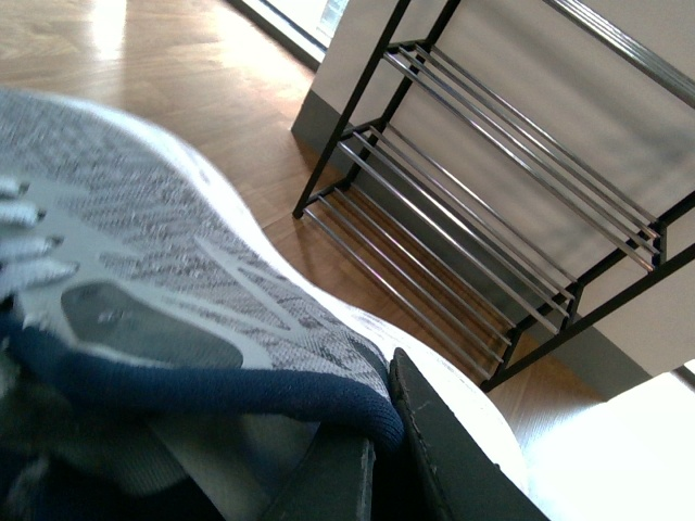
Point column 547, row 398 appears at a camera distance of 88 centimetres.
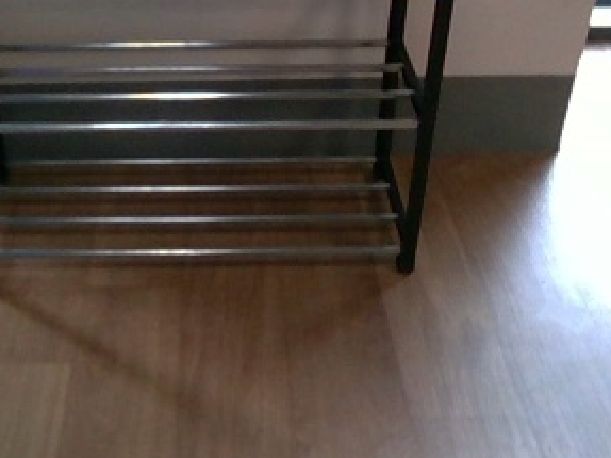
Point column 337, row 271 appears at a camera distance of 93 centimetres.
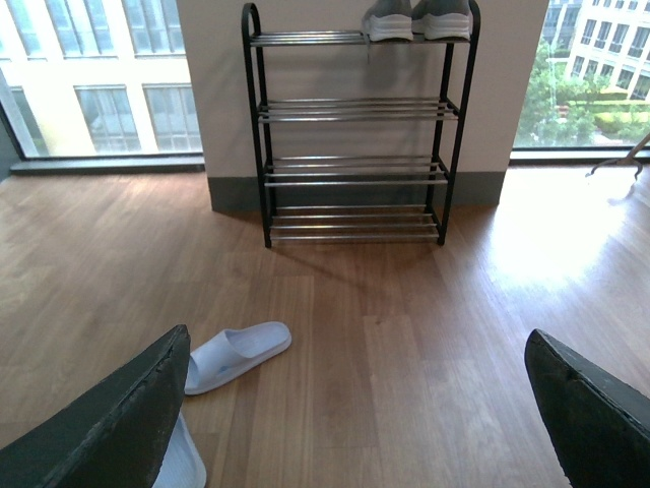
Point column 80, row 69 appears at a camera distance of 143 centimetres.
